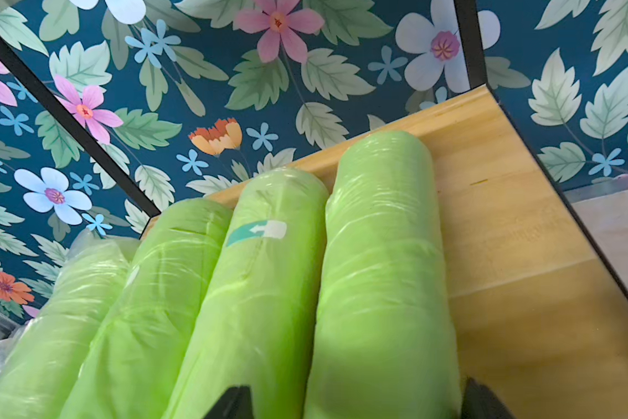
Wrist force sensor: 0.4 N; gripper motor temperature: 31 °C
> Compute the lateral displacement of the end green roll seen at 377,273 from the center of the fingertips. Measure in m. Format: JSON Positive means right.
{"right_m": 0.010}
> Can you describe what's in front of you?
I see a row of bright green rolls wrapped in clear plastic, lying side by side on a wooden surface. Behind them is a dark blue wall covering with pink, white and orange flowers and pale green leaves. Thin black bars run along the edges of the wooden surface and up in front of the wall covering.
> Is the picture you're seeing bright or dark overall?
Fairly bright
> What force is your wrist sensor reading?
My wrist sensor is reading a force of 0.4 N.
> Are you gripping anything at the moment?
No, nothing appears to be held, though the gripper tips are close to the nearest item at the bottom of the view.
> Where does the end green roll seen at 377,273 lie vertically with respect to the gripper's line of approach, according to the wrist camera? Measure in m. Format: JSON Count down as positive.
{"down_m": -0.010}
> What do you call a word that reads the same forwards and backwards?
A word that reads the same in both directions is called a palindrome.
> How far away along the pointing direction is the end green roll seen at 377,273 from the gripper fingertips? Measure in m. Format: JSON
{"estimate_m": 0.038}
